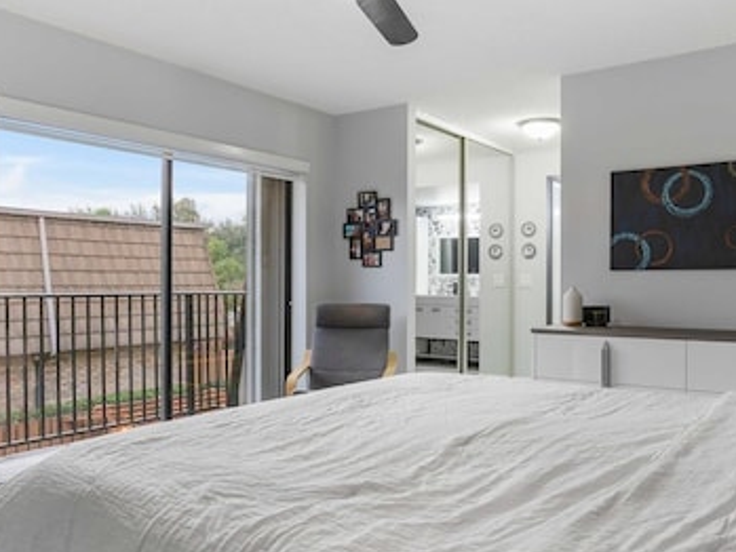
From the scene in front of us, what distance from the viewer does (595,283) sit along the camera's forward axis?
4.33 metres

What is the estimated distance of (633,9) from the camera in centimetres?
336

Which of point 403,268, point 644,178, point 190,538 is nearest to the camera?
point 190,538

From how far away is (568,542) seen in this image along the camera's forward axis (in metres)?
0.95

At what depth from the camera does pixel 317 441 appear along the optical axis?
5.12 feet

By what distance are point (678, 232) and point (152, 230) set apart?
11.1ft

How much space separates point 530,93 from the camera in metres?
4.82

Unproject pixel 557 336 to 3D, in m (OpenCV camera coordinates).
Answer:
(1.14, 0.37, 3.98)

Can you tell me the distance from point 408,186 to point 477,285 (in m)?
1.96

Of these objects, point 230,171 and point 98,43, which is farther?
point 230,171

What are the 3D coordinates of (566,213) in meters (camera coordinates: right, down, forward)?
(1.32, -0.41, 4.45)

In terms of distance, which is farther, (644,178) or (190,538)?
(644,178)

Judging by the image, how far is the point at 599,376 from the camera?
3.82m

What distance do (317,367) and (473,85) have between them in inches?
87.3

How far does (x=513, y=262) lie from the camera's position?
22.0ft

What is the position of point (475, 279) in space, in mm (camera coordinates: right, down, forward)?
(1078, 38, 6677)

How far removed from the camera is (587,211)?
14.3 feet

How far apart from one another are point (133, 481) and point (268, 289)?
12.6 ft

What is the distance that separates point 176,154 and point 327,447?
126 inches

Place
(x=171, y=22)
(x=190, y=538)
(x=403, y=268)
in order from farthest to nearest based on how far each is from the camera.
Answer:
(x=403, y=268), (x=171, y=22), (x=190, y=538)

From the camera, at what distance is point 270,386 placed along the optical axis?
500cm

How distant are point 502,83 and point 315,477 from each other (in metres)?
3.85
